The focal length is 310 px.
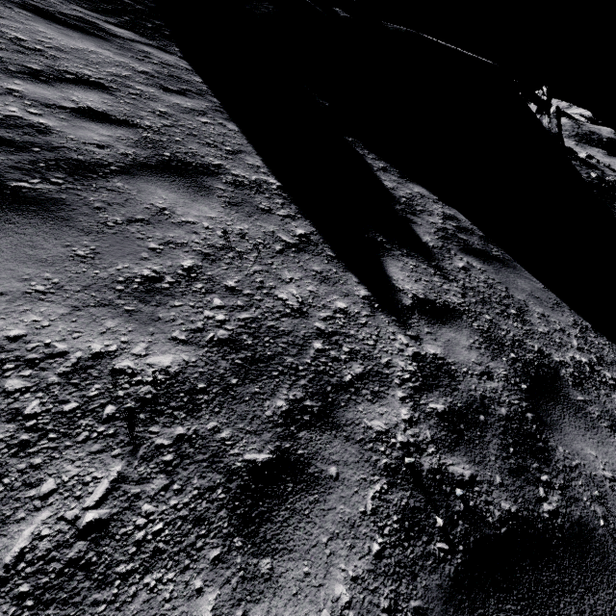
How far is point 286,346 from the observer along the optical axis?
6.71ft

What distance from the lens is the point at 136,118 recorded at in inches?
145

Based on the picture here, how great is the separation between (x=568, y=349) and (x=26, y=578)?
15.5ft

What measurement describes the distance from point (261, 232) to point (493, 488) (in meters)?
2.62

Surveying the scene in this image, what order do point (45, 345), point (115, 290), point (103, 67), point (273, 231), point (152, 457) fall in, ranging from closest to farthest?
1. point (152, 457)
2. point (45, 345)
3. point (115, 290)
4. point (273, 231)
5. point (103, 67)

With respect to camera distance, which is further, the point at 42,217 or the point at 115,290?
the point at 42,217

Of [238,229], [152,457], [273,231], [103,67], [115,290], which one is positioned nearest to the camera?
[152,457]

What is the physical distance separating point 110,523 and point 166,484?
0.21 meters

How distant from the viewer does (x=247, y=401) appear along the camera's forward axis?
1675 mm

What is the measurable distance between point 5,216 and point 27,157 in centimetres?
85

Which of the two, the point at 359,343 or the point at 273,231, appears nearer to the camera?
the point at 359,343

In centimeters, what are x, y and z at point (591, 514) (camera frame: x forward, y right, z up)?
(200, 184, -134)

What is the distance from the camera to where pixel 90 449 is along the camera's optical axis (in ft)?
4.17

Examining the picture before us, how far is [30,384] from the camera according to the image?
136 centimetres

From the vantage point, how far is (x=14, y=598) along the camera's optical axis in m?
0.94

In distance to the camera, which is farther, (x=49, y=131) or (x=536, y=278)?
(x=536, y=278)

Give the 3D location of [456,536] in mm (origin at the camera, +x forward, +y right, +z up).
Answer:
(1567, 757, -1163)

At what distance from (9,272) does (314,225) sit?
2.53m

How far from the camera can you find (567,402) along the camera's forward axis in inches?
110

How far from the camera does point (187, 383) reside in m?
1.62

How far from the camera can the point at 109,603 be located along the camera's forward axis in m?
1.00

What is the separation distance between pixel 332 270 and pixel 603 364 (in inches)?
139

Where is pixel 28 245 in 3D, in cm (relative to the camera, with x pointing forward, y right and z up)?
(188, -171, 38)
